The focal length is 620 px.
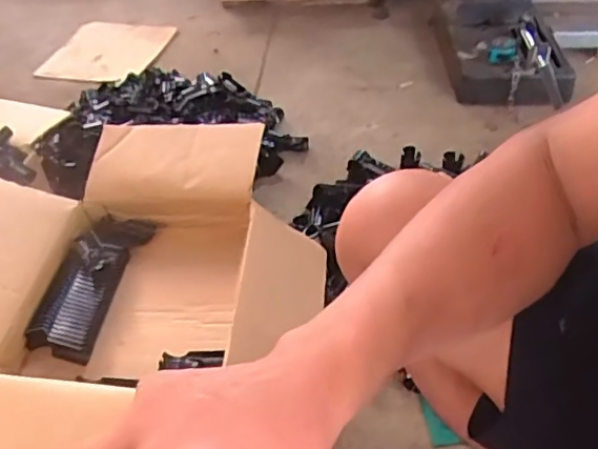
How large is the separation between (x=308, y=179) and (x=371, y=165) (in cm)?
16.1

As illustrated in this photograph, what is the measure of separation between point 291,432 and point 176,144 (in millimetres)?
712

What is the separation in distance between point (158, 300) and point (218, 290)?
8.6cm

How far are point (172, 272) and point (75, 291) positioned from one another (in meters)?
0.135

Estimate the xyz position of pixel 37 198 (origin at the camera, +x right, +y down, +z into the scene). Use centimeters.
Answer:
(-38.8, -3.9, 93.1)

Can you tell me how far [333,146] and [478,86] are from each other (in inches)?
15.04

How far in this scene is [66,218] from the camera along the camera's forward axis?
934 mm

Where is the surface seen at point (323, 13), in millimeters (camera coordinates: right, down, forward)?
(70, -611, 1785)

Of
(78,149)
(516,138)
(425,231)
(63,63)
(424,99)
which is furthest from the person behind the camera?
(63,63)

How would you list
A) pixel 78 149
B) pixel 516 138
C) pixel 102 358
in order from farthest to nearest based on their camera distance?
pixel 78 149 → pixel 102 358 → pixel 516 138

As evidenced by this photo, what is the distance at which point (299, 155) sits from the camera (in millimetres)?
1230

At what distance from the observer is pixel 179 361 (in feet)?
2.531

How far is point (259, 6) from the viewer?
1.779 meters

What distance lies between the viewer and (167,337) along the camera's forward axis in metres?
0.804

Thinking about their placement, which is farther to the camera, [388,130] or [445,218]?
[388,130]

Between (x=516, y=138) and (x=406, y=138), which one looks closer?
(x=516, y=138)

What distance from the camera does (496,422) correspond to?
1.553ft

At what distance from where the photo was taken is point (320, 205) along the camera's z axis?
1015 millimetres

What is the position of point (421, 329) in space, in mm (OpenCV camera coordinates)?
(71, 61, 354)

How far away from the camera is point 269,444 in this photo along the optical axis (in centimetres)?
27.0

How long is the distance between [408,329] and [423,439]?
0.491m

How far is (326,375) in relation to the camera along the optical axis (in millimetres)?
320

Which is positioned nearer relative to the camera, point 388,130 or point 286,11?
point 388,130
